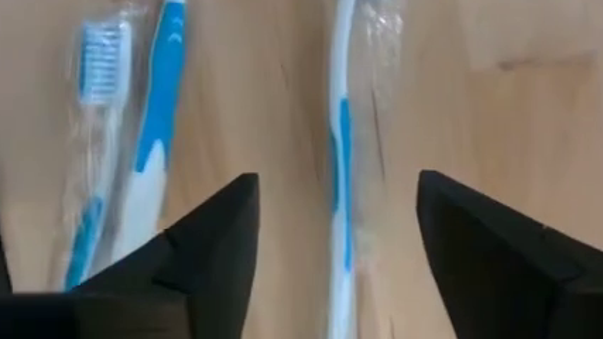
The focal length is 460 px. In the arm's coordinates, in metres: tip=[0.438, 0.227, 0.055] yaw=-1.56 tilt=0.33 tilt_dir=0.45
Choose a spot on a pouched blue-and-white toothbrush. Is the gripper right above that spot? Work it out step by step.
Pouched blue-and-white toothbrush: at (103, 67)
Spot straight below the gripper: (356, 157)
Offset right in the image ≈ -0.090 m
Offset up in the image ≈ 0.032 m
Image right, in the arm's axes = (cos(yaw), sin(yaw)) = (cos(-1.56), sin(-1.56)) = (0.011, -1.000)
Image up, in the arm's axes = (-sin(yaw), cos(yaw)) = (1.000, 0.011)
Move = offset right × image right + offset up × image up = -0.090 × (0.011, -1.000) + 0.032 × (1.000, 0.011) = (0.031, 0.090) m
Goal = tip + move = (0.438, 0.227) + (0.031, 0.090) = (0.469, 0.317) m
Distance to move = √(0.031² + 0.090²) = 0.095 m
Lined up (within 0.02 m)? 0.095 ≥ 0.02, so no
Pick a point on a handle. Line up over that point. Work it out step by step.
Handle: at (141, 211)
Spot straight below the gripper: (356, 157)
Offset right in the image ≈ -0.079 m
Offset up in the image ≈ -0.022 m
Image right, in the arm's axes = (cos(yaw), sin(yaw)) = (cos(-1.56), sin(-1.56)) = (0.011, -1.000)
Image up, in the arm's axes = (-sin(yaw), cos(yaw)) = (1.000, 0.011)
Move = offset right × image right + offset up × image up = -0.079 × (0.011, -1.000) + (-0.022) × (1.000, 0.011) = (-0.023, 0.079) m
Goal = tip + move = (0.438, 0.227) + (-0.023, 0.079) = (0.415, 0.306) m
Distance to move = √((-0.023)² + 0.079²) = 0.082 m
Already lined up (within 0.02 m)? 0.082 ≥ 0.02, so no
